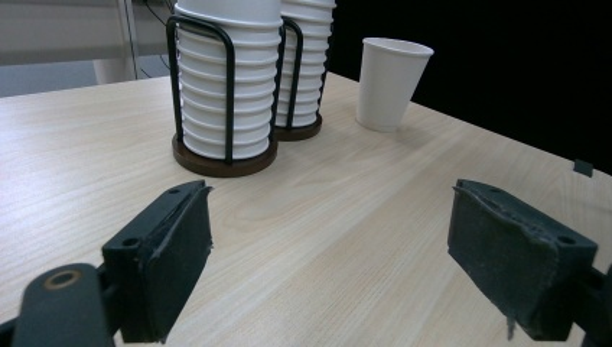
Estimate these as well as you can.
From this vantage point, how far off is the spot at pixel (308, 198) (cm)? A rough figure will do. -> 28
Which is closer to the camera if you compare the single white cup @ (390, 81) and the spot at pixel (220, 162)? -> spot at pixel (220, 162)
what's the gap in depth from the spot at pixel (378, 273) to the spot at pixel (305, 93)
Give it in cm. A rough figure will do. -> 13
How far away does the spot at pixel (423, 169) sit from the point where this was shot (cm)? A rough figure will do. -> 36
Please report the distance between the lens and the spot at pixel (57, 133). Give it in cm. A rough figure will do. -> 31
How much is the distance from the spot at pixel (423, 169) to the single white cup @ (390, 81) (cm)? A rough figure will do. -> 12
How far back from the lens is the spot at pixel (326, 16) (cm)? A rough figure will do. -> 32
